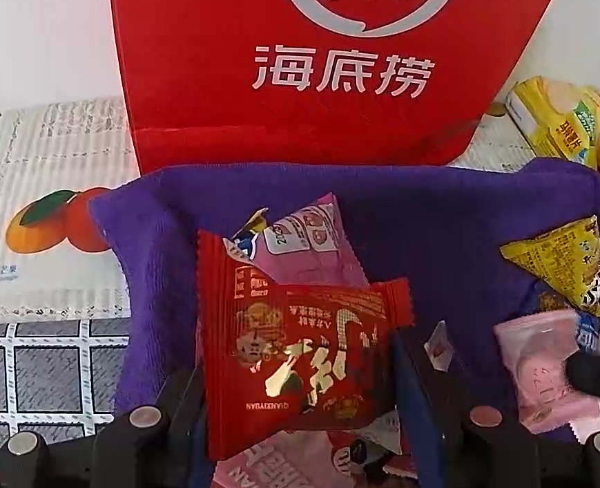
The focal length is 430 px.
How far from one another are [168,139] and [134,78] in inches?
1.75

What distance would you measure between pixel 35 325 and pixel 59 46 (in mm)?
200

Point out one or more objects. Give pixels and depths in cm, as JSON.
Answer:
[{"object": "red snack packet", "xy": [297, 346], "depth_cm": 10.1}, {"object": "purple cloth", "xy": [432, 218], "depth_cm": 25.7}]

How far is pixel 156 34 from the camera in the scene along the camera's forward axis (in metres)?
0.166

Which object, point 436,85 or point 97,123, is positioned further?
point 97,123

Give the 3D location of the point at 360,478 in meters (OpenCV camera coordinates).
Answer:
(0.024, 0.097, 0.155)

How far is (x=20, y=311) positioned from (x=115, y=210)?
0.080m

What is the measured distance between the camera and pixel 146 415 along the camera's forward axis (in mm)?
78

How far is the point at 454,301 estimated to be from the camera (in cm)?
23.8

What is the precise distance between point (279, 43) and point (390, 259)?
13.5cm

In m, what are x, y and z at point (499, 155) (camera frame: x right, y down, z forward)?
(0.174, -0.076, 0.335)

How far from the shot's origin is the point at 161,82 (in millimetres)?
191

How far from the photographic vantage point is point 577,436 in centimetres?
19.5

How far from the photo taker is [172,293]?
18.4 cm

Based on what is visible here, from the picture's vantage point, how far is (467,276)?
0.248 metres

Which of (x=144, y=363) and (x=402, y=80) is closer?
(x=144, y=363)

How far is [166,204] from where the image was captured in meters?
0.205
